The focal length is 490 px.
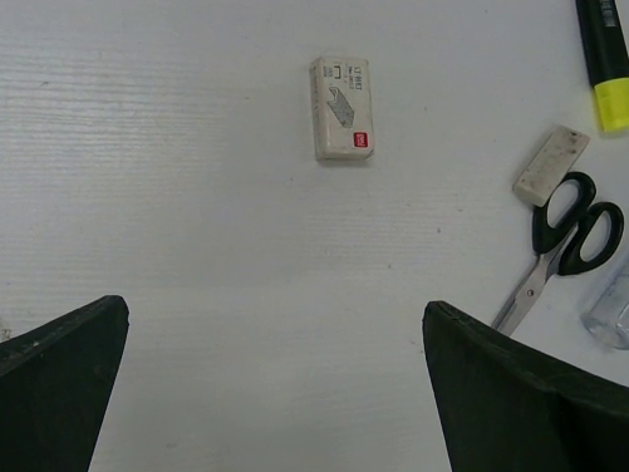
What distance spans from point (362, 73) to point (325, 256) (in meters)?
0.103

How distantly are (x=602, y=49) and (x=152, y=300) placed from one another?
1.066 ft

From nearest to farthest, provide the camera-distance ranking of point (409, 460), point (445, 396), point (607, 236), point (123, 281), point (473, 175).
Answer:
point (445, 396) < point (123, 281) < point (409, 460) < point (473, 175) < point (607, 236)

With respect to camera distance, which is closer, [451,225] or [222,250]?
[222,250]

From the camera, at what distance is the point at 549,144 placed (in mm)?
317

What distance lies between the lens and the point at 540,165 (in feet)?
1.025

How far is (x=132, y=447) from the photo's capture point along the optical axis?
23.9 centimetres

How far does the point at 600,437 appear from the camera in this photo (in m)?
0.065

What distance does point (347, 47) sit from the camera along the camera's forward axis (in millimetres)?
290

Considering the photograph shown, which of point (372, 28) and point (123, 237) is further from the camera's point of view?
point (372, 28)

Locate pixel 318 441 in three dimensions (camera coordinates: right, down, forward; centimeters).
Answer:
(0.2, 11.4, 26.8)

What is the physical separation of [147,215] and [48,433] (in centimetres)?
16.1

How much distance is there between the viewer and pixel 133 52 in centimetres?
25.2

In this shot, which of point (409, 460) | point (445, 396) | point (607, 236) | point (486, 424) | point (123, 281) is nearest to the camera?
point (486, 424)

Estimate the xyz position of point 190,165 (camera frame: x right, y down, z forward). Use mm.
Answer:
(-66, -37, 257)

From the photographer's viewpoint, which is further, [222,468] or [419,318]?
[419,318]

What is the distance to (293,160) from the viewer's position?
0.902 feet

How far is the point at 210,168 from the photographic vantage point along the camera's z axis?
260 mm

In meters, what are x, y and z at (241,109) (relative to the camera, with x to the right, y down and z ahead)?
(-0.040, -0.069, 0.268)

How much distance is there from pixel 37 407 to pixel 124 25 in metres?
0.217

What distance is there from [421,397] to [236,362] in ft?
0.369

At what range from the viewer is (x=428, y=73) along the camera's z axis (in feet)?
1.000
